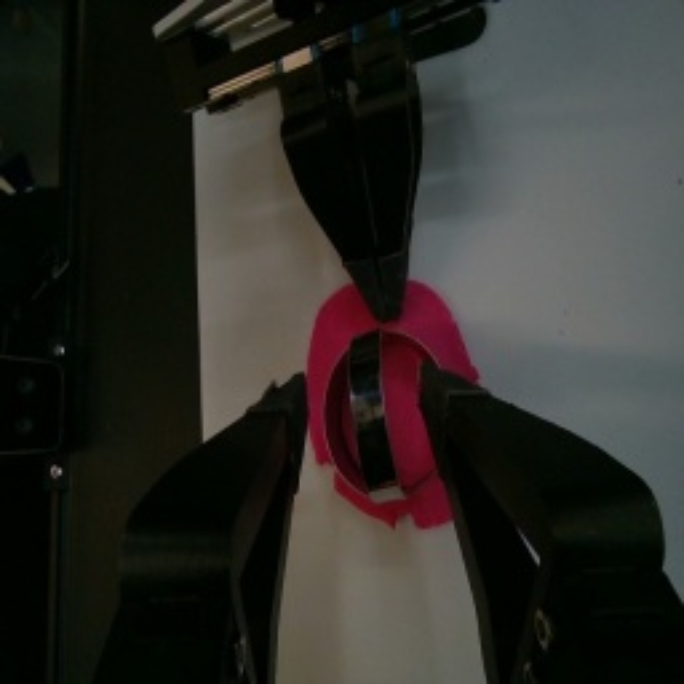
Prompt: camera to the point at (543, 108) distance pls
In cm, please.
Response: The z-distance from the camera to the point at (543, 108) is 21.4 cm.

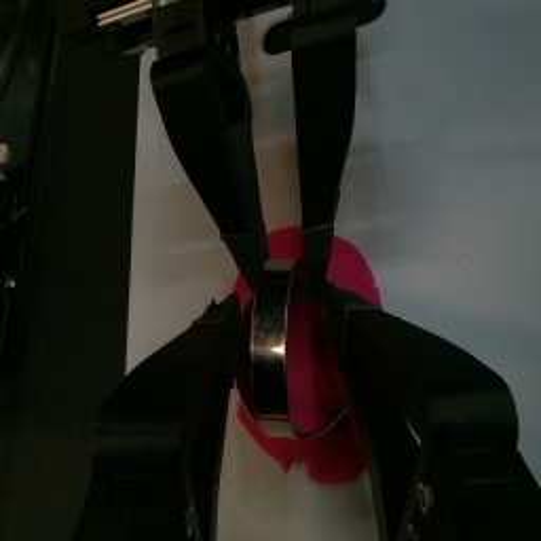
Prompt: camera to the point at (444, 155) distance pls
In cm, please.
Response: The z-distance from the camera to the point at (444, 155) is 16.3 cm.

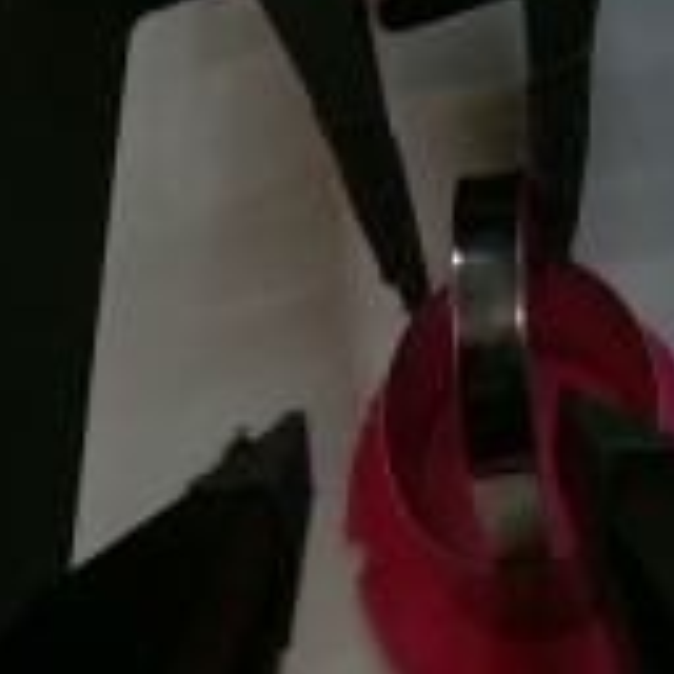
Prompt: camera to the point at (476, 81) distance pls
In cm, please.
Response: The z-distance from the camera to the point at (476, 81) is 26.0 cm.

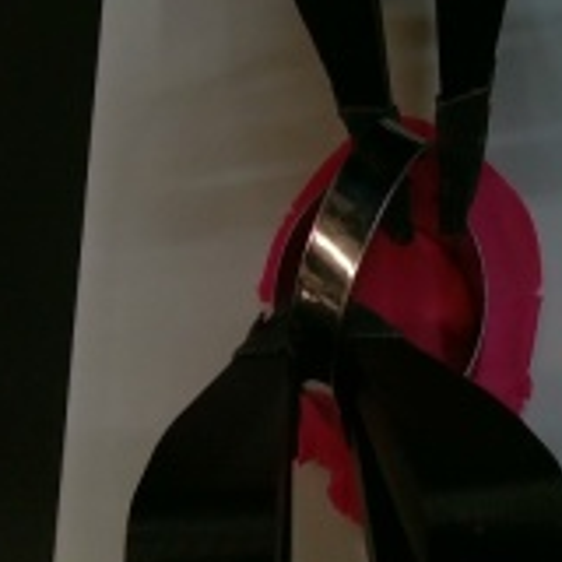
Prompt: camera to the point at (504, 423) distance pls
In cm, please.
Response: The z-distance from the camera to the point at (504, 423) is 8.4 cm.

